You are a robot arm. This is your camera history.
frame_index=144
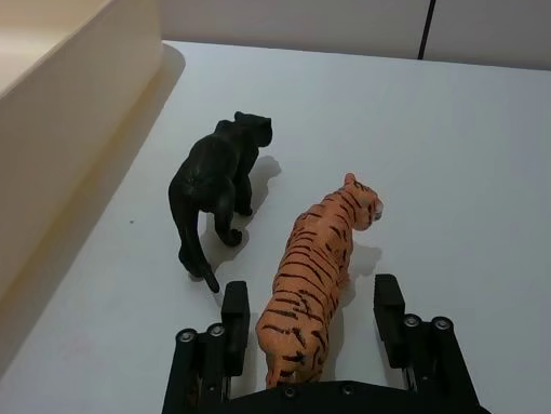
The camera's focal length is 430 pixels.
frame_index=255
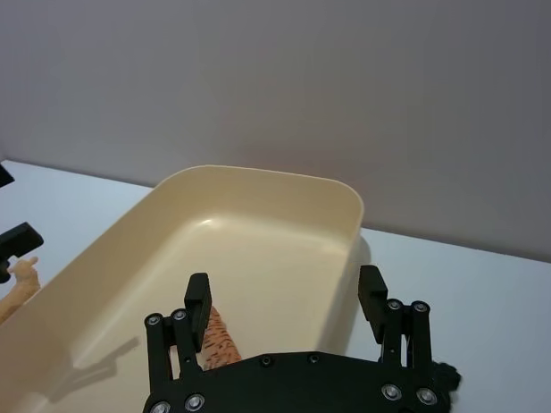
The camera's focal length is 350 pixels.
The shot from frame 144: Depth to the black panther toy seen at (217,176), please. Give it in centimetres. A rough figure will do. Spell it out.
nineteen centimetres

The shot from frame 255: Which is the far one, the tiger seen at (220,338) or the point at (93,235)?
the point at (93,235)

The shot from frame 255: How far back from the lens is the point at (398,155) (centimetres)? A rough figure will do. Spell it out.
thirty-five centimetres

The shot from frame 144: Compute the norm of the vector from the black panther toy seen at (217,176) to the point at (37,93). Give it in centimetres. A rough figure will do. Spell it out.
eight centimetres

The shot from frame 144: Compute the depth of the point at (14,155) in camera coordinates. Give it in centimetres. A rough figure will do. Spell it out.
eighteen centimetres

